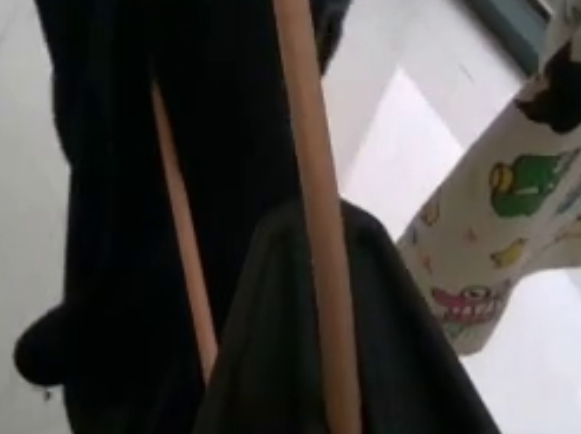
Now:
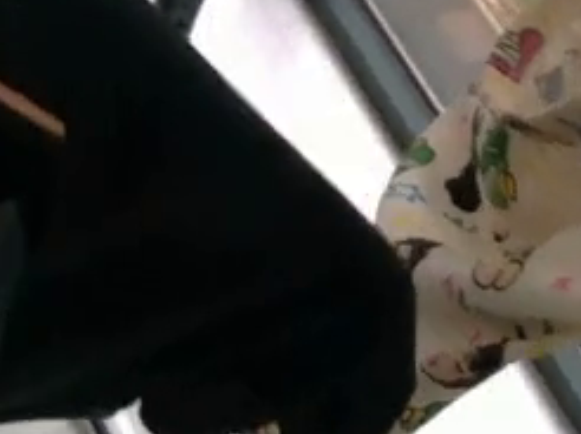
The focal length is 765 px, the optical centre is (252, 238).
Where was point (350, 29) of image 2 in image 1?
out of view
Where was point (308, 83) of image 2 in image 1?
[441, 45]
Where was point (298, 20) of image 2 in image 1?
out of view
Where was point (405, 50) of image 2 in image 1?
out of view
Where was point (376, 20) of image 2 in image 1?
out of view
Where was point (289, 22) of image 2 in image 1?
out of view
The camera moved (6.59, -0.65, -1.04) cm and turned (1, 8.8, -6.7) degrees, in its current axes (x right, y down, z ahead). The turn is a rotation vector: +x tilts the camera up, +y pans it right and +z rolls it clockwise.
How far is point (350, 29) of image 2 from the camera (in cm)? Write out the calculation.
In image 1: out of view, so can't triangulate
Depth by eye ≈ 160.3 cm
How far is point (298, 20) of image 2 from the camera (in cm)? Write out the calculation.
In image 1: out of view, so can't triangulate
Depth by eye ≈ 161.4 cm
